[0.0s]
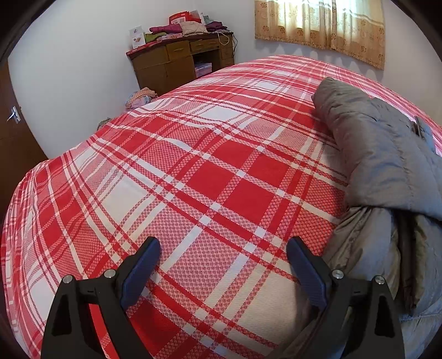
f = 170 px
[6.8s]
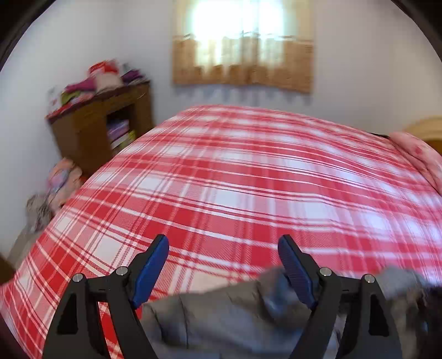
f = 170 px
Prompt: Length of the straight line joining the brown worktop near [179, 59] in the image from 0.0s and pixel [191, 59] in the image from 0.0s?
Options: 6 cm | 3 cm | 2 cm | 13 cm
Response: 13 cm

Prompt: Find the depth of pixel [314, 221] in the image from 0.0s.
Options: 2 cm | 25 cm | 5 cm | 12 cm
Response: 12 cm

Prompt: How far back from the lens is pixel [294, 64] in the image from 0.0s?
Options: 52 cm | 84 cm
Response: 52 cm

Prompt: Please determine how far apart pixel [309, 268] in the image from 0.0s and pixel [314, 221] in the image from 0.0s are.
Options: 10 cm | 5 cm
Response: 5 cm

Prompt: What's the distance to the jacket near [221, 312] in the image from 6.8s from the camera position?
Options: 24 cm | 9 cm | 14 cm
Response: 14 cm

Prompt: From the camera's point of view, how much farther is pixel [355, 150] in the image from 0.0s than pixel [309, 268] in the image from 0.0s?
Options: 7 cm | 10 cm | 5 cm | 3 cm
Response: 5 cm

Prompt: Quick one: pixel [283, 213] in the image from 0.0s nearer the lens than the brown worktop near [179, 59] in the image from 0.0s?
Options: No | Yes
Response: Yes

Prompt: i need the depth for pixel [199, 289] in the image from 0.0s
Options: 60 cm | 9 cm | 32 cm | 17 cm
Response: 9 cm

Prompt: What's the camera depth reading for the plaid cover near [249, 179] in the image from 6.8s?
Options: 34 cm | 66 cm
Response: 34 cm

